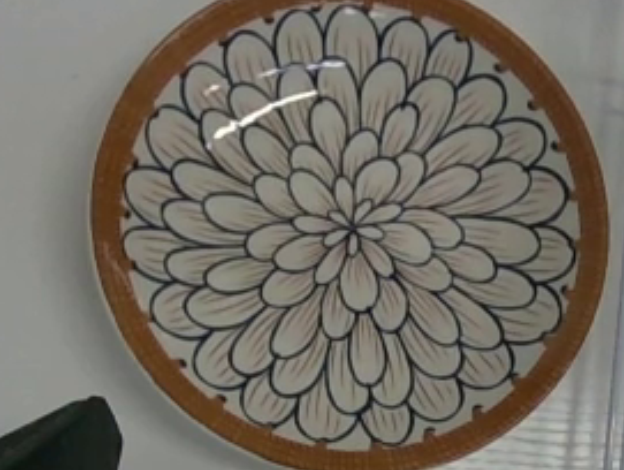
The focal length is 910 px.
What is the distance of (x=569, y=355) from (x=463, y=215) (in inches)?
3.00

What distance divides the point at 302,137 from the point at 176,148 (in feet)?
0.174

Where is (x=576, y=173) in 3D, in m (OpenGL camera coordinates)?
(0.112, 0.026, -0.375)

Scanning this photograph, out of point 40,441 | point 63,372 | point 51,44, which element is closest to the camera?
point 40,441

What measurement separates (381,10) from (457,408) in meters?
0.169

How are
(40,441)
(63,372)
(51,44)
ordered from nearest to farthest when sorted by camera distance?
(40,441)
(63,372)
(51,44)

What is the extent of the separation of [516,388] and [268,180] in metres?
0.134

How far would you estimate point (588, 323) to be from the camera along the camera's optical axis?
1.172ft

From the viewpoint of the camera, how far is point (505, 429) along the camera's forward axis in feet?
1.137

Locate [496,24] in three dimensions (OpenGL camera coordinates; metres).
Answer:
(0.078, 0.089, -0.383)

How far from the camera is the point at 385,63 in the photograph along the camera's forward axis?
39.3cm

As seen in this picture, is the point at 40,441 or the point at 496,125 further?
the point at 496,125

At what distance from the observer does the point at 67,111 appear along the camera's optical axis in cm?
39.5

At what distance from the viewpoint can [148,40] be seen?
1.328ft

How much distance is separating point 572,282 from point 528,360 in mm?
38

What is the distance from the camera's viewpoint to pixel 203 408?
342 millimetres

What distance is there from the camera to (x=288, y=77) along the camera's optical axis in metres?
0.390

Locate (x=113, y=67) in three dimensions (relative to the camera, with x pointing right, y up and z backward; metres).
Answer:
(-0.083, 0.070, -0.401)

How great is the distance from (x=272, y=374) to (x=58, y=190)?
0.384 ft

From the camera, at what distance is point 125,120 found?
0.364m

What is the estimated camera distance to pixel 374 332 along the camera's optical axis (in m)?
0.372

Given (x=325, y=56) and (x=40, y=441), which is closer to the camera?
(x=40, y=441)

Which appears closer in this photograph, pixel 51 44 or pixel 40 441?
pixel 40 441
